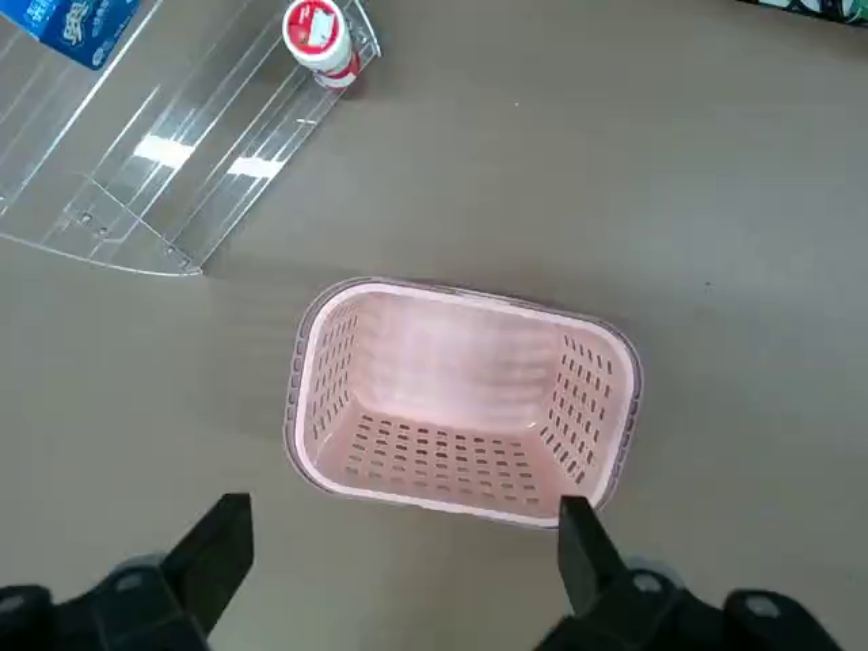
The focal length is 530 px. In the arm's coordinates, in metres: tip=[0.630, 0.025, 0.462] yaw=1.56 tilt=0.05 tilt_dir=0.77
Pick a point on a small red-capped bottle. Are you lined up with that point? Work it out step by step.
Small red-capped bottle: pixel (319, 33)
Going straight down, the gripper lands at: (420, 311)
Error right in the picture ~ -0.083 m
Error up in the picture ~ 0.255 m
Picture right, in the arm's axes = (cos(yaw), sin(yaw)) = (cos(1.56), sin(1.56)) = (0.011, 1.000)
Picture up, in the arm's axes = (-sin(yaw), cos(yaw)) = (-1.000, 0.011)
Move = error right * picture right + error up * picture up = -0.083 * (0.011, 1.000) + 0.255 * (-1.000, 0.011) = (-0.256, -0.080) m
Target = tip + move = (0.630, 0.025) + (-0.256, -0.080) = (0.374, -0.055) m
Length of the move = sqrt((-0.256)**2 + (-0.080)**2) = 0.268 m
Lined up (within 0.02 m)? 0.268 >= 0.02, so no
